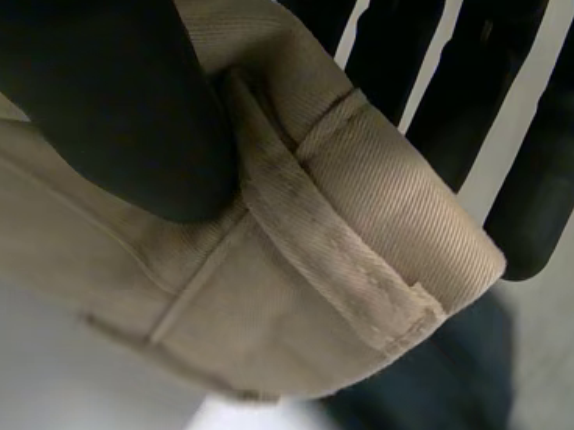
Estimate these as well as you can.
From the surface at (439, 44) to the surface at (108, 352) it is 0.510 meters.
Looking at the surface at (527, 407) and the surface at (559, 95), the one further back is the surface at (527, 407).
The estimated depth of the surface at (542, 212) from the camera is 0.120 meters.
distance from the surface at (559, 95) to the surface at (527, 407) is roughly 0.711 meters
